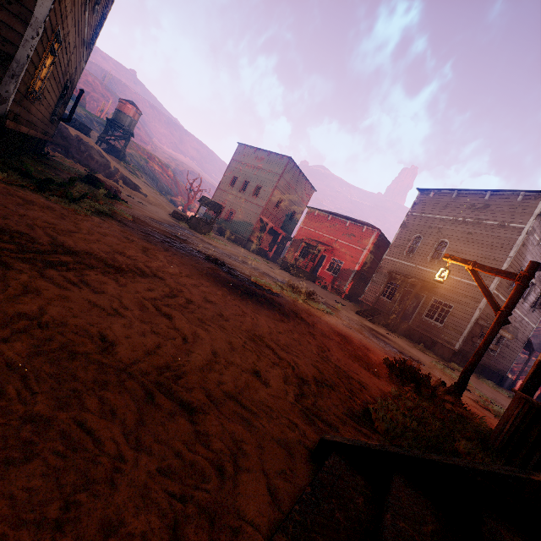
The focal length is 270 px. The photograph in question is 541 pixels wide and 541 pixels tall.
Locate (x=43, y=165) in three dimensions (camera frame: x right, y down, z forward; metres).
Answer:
(-7.79, -3.61, 9.29)

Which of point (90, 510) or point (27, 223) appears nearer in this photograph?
point (90, 510)

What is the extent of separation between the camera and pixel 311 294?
10945 mm

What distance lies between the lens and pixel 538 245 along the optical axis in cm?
1631

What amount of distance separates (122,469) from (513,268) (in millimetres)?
20926

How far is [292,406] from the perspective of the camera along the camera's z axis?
2.42m

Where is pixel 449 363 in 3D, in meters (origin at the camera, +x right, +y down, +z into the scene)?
(9.62, 5.03, 14.56)

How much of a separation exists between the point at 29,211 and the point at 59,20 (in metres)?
5.13

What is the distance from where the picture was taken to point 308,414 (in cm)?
241

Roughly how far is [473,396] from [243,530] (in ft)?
34.7

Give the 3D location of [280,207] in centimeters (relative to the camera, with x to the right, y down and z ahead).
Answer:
(115, -748, 3212)

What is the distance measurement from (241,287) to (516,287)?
19.0 feet

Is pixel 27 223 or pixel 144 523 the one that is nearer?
pixel 144 523

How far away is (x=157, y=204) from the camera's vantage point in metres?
22.3

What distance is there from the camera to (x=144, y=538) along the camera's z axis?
0.97 metres

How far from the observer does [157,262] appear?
16.0 feet

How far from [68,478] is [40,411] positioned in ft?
1.17

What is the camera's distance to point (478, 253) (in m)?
16.9

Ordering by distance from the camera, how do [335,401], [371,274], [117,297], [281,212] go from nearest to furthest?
[117,297], [335,401], [371,274], [281,212]

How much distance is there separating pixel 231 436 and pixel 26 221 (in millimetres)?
3842

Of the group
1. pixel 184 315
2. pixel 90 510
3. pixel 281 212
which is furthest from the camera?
pixel 281 212

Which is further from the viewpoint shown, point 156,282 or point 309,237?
point 309,237

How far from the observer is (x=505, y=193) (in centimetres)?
1688
